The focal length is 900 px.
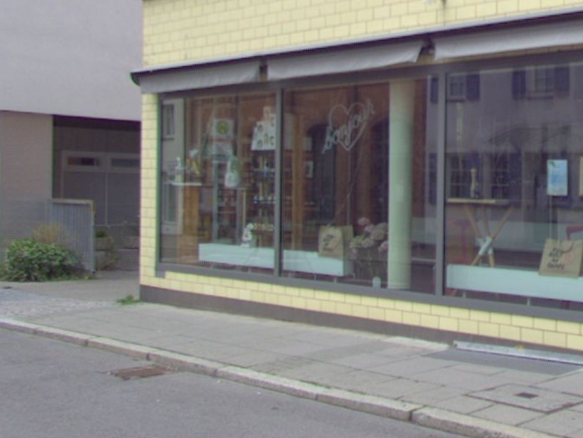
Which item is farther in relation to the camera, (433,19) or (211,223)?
(211,223)

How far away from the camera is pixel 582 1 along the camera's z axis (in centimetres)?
723

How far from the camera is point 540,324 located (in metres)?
7.60

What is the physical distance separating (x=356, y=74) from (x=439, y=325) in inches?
107

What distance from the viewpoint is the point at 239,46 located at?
11.1 m

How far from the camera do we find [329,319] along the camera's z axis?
9880 mm

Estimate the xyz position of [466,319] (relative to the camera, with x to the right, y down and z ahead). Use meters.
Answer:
(1.64, 0.92, 8.33)

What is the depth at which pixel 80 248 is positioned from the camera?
1866cm

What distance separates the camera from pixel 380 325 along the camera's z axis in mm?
9238

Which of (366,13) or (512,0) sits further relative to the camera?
(366,13)

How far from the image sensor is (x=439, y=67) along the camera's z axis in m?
8.53

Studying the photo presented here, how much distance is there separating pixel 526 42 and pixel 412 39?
1.44 metres

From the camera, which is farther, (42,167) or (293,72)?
(42,167)

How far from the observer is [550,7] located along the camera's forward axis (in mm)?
7267

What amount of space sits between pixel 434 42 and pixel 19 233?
41.9 feet

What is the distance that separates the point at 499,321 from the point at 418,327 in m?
1.11

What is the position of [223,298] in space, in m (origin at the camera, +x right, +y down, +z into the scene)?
(-0.75, 0.92, 11.39)

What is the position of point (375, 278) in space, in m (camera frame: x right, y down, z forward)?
(0.91, 0.61, 9.71)

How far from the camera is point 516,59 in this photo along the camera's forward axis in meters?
7.78

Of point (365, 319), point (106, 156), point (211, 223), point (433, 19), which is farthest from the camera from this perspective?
point (106, 156)

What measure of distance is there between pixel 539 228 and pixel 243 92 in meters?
4.04

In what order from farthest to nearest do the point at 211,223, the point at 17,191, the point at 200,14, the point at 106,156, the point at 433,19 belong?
the point at 106,156, the point at 17,191, the point at 211,223, the point at 200,14, the point at 433,19

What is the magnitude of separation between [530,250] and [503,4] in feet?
12.3
